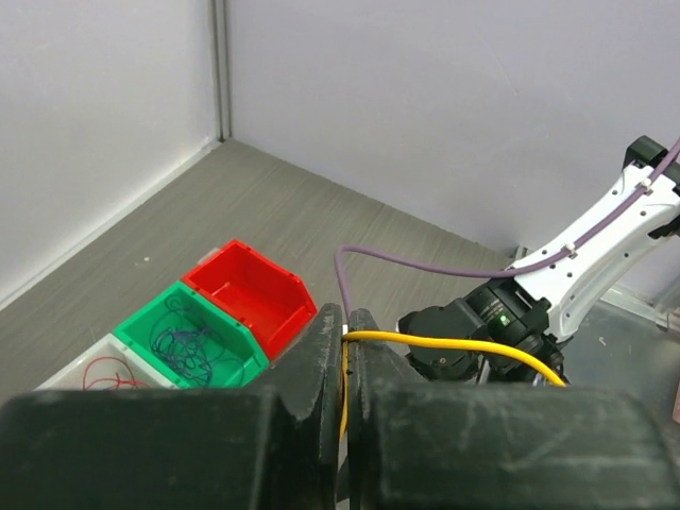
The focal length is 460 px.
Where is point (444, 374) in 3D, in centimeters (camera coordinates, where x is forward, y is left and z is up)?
(41.2, -9.5, -10.8)

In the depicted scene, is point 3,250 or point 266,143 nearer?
point 3,250

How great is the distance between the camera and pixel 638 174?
0.45 metres

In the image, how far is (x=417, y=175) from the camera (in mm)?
959

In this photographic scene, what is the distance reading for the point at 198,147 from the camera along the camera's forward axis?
41.44 inches

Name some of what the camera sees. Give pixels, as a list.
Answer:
- yellow cable (452, 344)

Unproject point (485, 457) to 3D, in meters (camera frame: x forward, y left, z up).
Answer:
(0.031, -0.010, -0.014)

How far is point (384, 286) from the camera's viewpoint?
84.8cm

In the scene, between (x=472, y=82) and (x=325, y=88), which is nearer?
(x=472, y=82)

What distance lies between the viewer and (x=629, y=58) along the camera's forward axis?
67.0 cm

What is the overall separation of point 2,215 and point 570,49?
89.3cm

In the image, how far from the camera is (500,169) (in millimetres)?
869

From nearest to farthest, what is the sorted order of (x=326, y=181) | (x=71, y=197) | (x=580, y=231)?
(x=580, y=231) → (x=71, y=197) → (x=326, y=181)

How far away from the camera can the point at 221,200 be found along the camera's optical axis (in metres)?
0.95

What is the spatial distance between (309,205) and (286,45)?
1.046 ft

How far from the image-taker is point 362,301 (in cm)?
81.9

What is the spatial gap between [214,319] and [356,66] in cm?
53.4

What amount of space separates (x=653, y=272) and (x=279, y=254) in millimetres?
716
